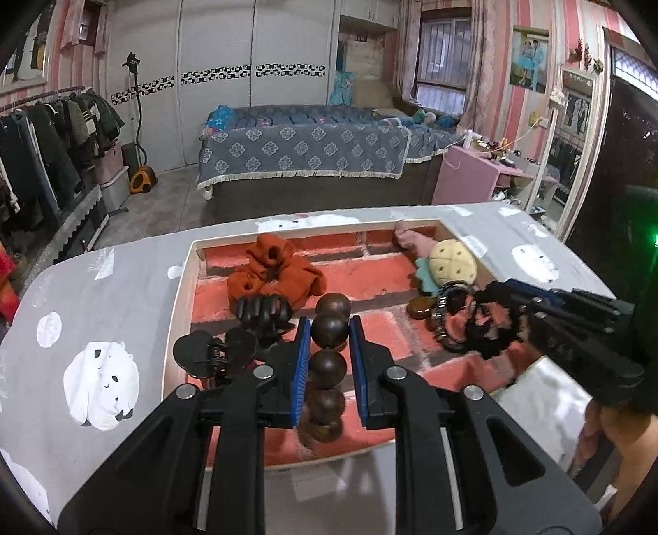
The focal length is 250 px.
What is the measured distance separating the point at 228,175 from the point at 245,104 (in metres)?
2.101

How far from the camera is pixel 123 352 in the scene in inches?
6.84

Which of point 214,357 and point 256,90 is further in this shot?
point 256,90

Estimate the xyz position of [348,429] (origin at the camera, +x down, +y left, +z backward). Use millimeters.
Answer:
(121, -15, -155)

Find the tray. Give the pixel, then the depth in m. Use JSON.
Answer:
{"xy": [181, 287], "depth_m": 0.213}

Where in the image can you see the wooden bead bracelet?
(327, 362)

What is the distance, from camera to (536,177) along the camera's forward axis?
1.532 metres

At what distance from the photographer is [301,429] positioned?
15.3 centimetres

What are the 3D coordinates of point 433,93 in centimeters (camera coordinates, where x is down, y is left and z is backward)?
(-222.7, -138.4, -260.4)

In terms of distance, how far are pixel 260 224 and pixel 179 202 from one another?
7.132 feet

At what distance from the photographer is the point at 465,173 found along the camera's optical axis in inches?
61.68

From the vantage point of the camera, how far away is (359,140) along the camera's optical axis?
1.418 metres

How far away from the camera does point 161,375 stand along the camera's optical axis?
170mm

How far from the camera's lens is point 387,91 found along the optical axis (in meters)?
3.040

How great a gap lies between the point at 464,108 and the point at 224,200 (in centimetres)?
234.4

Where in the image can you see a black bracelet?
[491, 325]

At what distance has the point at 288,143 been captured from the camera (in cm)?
128.1

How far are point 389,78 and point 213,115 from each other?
98.94 inches

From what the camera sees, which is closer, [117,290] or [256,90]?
[117,290]

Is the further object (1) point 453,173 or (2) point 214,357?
(1) point 453,173
